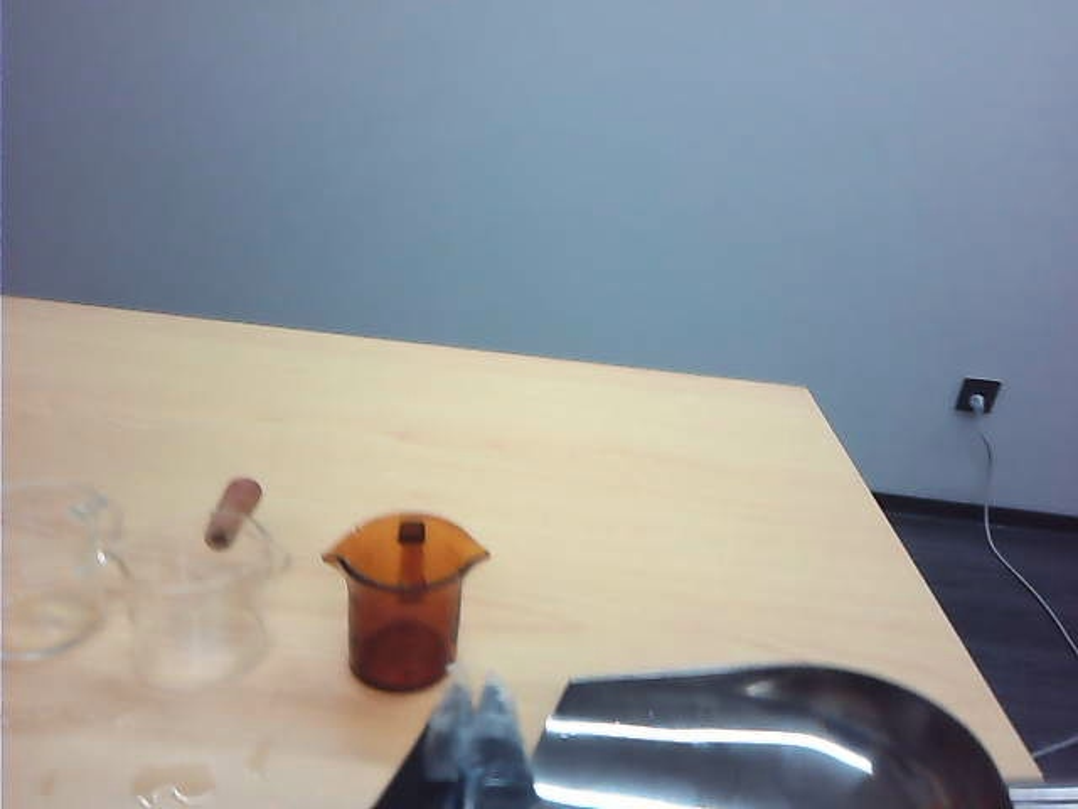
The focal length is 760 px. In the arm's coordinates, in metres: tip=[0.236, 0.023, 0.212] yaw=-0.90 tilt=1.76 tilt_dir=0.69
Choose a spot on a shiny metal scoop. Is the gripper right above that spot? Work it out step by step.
Shiny metal scoop: pixel (765, 742)
Spot straight below the gripper: below the image
Gap right in the image ~ 0.105 m
Gap up in the image ~ 0.160 m
Image right, in the arm's axes = (cos(yaw), sin(yaw)) = (cos(-0.90), sin(-0.90)) = (0.622, -0.783)
Image up, in the arm's axes = (-sin(yaw), cos(yaw)) = (0.783, 0.622)
Move = gap right * image right + gap up * image up = 0.105 * (0.622, -0.783) + 0.160 * (0.783, 0.622) = (0.191, 0.017) m
Target = tip + move = (0.236, 0.023) + (0.191, 0.017) = (0.427, 0.040) m
Length of the move = sqrt(0.191**2 + 0.017**2) = 0.192 m
Lined up (within 0.02 m)? 0.192 >= 0.02, so no
